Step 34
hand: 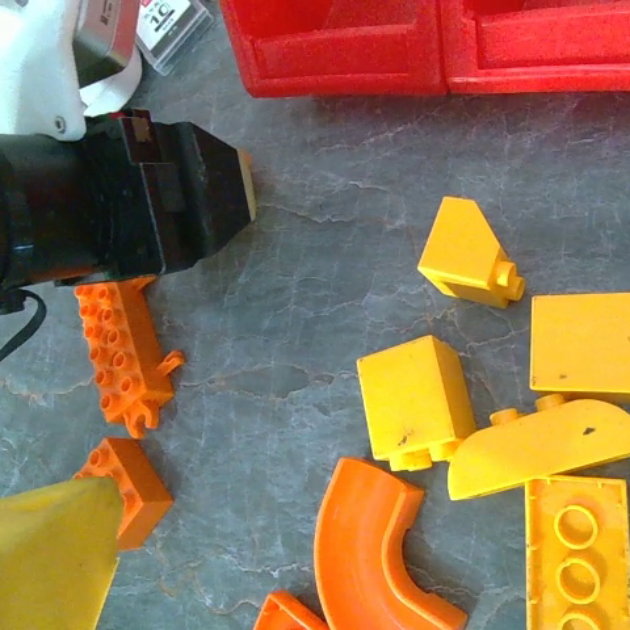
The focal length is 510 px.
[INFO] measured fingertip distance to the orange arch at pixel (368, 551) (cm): 11.2
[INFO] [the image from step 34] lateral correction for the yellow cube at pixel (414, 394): right
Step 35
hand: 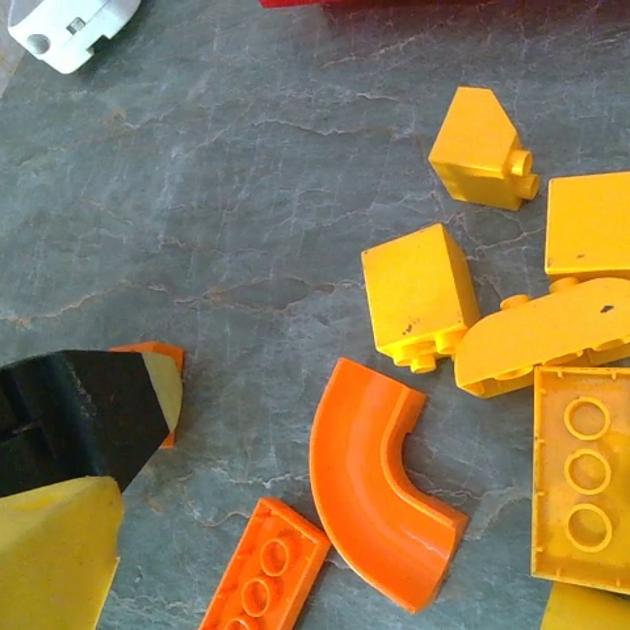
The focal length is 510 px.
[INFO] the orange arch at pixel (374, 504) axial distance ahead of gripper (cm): 6.1
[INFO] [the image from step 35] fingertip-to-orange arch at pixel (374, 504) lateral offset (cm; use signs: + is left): +0.2
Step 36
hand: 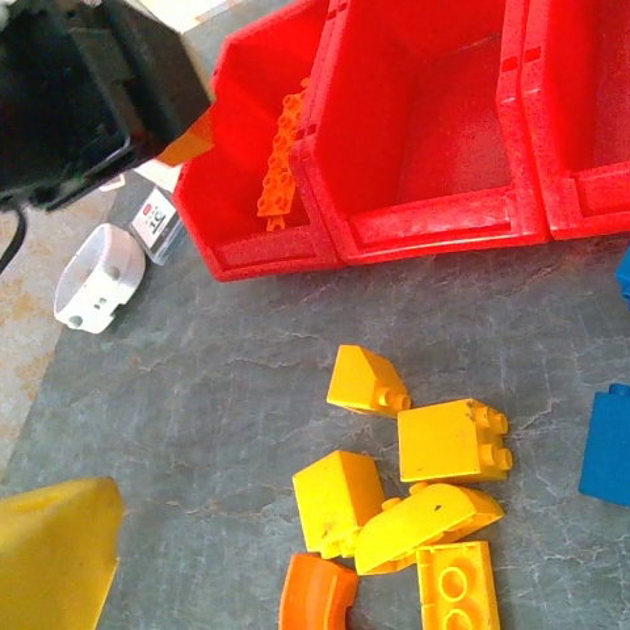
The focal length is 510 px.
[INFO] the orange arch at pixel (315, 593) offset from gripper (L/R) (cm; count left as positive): +3.2
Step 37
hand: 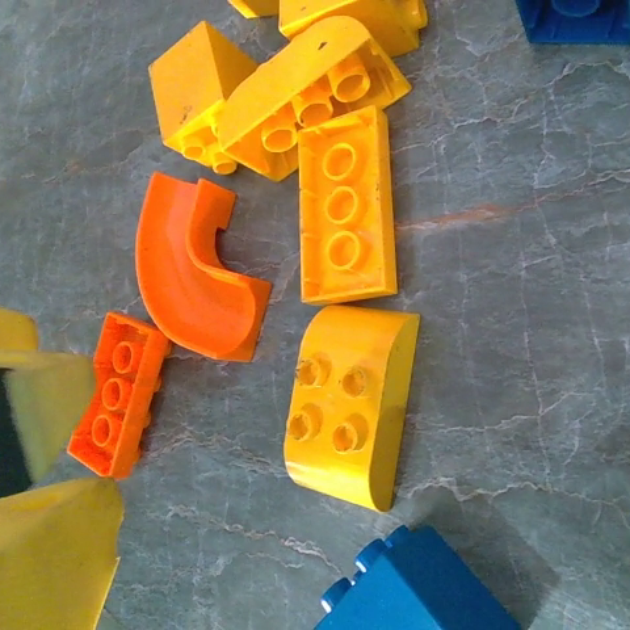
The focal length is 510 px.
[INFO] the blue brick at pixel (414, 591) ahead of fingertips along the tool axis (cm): 1.4
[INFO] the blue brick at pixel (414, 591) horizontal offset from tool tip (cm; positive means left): -0.8
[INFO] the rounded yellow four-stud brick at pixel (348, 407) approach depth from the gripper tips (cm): 5.6
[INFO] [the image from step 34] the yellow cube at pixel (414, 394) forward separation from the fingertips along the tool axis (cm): 8.3
